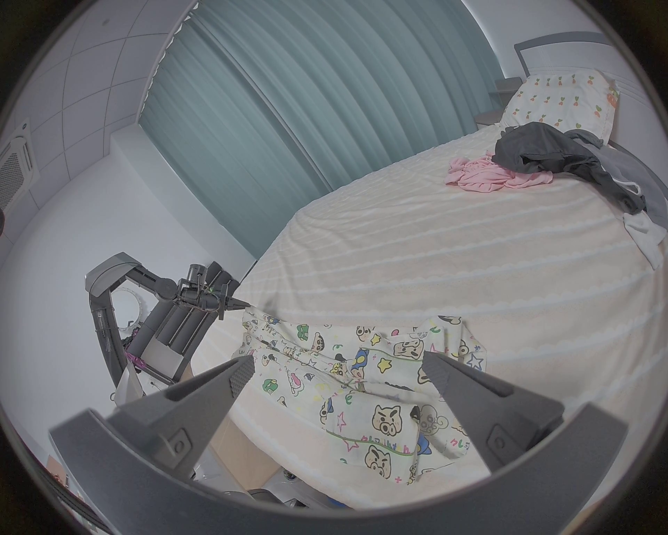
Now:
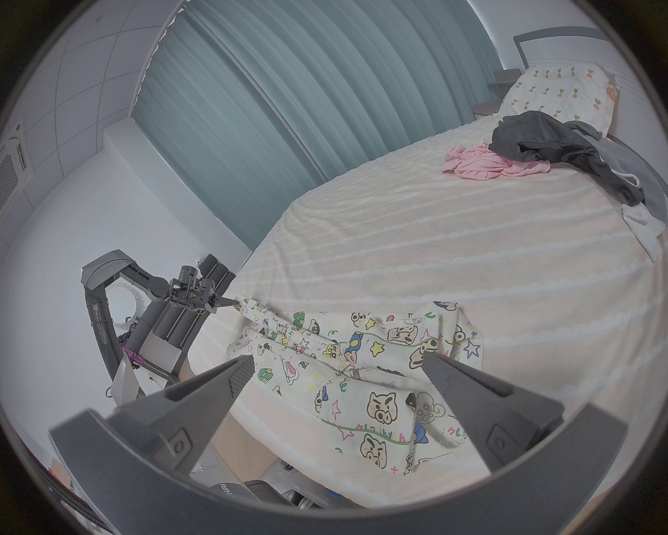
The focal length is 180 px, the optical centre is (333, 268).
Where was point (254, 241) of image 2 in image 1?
[258, 249]
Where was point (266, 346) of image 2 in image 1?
[271, 357]
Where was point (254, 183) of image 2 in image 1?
[259, 192]
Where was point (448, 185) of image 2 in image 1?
[452, 197]
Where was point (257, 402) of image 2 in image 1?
[262, 412]
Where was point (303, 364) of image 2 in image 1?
[308, 376]
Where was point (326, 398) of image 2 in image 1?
[331, 410]
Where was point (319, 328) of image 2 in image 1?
[323, 342]
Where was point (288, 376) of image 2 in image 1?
[294, 387]
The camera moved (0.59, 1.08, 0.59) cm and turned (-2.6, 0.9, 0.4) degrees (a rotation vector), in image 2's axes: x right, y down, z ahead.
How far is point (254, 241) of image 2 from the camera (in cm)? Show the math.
Match in image 1: (258, 249)
Lens distortion: small
With the camera's turn undone = (258, 249) rotated by (2.6, -0.9, -0.4) degrees = (254, 241)
Shift in x = 254 − 254 = 0 px, too small to triangulate
Estimated depth ≈ 242.7 cm
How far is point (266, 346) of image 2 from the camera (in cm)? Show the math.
Match in image 1: (271, 357)
Lens distortion: too large to triangulate
Estimated depth ≈ 39.8 cm
